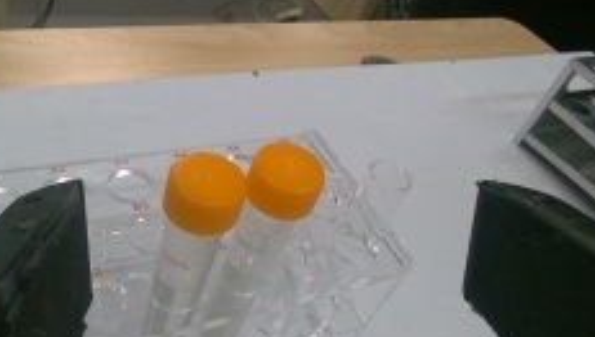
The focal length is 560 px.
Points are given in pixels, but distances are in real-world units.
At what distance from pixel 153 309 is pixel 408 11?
1.597 m

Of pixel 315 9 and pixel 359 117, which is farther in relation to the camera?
pixel 315 9

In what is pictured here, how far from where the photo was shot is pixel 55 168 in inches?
7.71

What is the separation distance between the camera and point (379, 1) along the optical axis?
76.25 inches

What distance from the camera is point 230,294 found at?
7.08 inches

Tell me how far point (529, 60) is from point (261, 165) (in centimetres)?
48.5

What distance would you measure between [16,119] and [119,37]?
5.98 inches

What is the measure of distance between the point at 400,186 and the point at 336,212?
0.136ft

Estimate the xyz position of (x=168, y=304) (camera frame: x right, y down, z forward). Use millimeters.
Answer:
(-40, 42, 167)

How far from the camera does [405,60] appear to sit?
0.545 meters

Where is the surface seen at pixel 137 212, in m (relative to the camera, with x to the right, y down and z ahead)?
(-0.057, 0.016, 0.193)

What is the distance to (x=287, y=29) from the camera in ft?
1.721

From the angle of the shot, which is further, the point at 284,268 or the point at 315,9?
the point at 315,9

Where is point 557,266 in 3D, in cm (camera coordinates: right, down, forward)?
(3.6, 1.4, 8.3)

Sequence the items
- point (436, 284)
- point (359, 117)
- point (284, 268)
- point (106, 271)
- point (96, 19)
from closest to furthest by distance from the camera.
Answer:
1. point (106, 271)
2. point (284, 268)
3. point (436, 284)
4. point (359, 117)
5. point (96, 19)

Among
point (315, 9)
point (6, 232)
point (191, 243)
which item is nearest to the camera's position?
point (6, 232)

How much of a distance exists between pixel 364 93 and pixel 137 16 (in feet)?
4.992

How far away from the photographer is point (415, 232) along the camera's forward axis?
33.8 centimetres

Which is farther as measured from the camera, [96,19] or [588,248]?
[96,19]

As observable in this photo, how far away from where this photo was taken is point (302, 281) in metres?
0.194

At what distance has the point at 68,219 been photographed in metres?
0.080

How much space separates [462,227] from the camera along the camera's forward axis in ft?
1.165

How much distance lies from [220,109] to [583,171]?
0.820 feet
